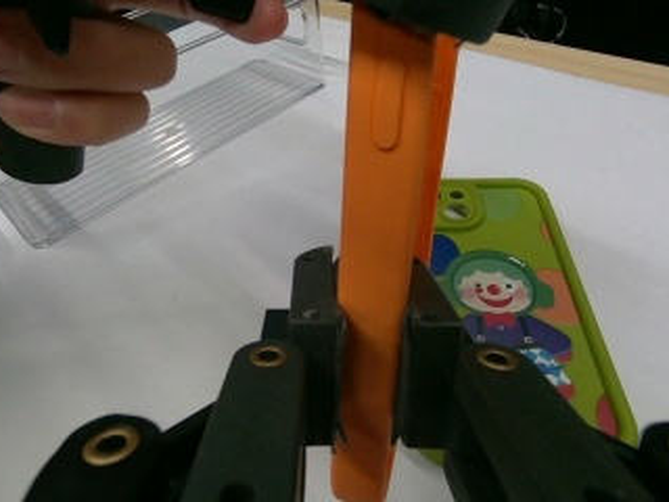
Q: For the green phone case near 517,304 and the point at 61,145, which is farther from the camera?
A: The green phone case near 517,304.
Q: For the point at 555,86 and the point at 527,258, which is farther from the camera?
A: The point at 555,86.
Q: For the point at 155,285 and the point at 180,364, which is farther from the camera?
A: The point at 155,285.
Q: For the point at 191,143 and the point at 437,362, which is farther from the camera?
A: The point at 191,143.
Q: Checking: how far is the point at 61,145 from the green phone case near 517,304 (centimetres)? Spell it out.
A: Nineteen centimetres.
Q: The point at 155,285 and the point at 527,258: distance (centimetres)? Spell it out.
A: Eighteen centimetres.
